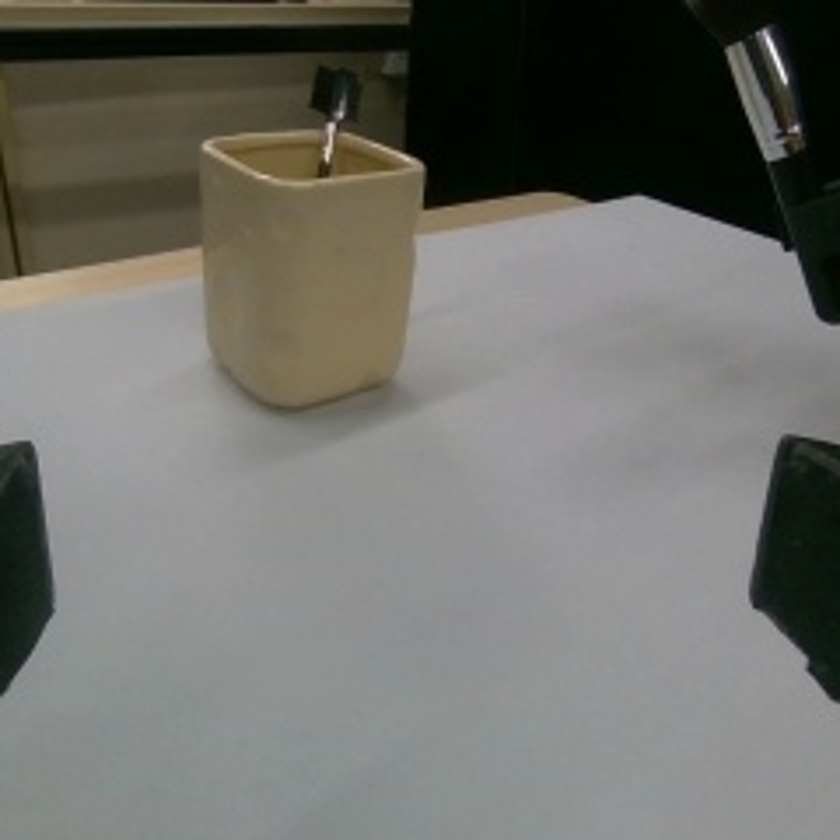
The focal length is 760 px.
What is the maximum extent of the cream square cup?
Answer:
136 mm
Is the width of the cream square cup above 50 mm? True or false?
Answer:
true
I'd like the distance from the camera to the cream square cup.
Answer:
306 mm
